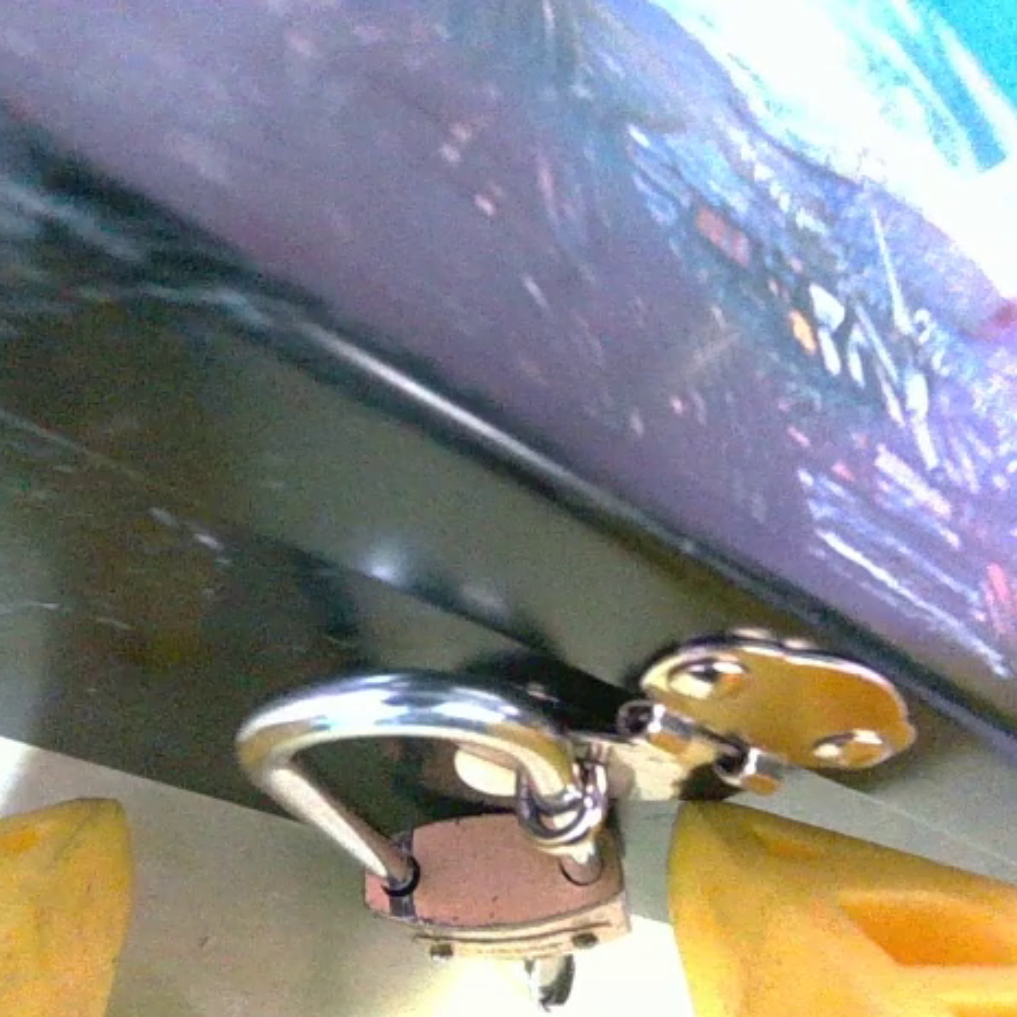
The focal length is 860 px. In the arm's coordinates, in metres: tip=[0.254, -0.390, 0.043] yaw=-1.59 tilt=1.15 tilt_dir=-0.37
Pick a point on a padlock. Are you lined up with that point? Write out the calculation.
Padlock: at (512, 880)
Where the gripper would land if lowered straight down: (399, 792)
Gap right in the picture ≈ 0.010 m
Gap up in the picture ≈ -0.009 m
Picture right, in the arm's axes = (cos(yaw), sin(yaw)) = (cos(-1.59), sin(-1.59)) = (-0.019, -1.000)
Picture up, in the arm's axes = (-sin(yaw), cos(yaw)) = (1.000, -0.019)
Move = gap right * picture right + gap up * picture up = 0.010 * (-0.019, -1.000) + (-0.009) * (1.000, -0.019) = (-0.009, -0.010) m
New position = tip + move = (0.254, -0.390) + (-0.009, -0.010) = (0.245, -0.400) m
Distance to move = sqrt((-0.009)^2 + (-0.010)^2) = 0.013 m
Lined up (within 0.02 m)? 0.013 < 0.02, so yes
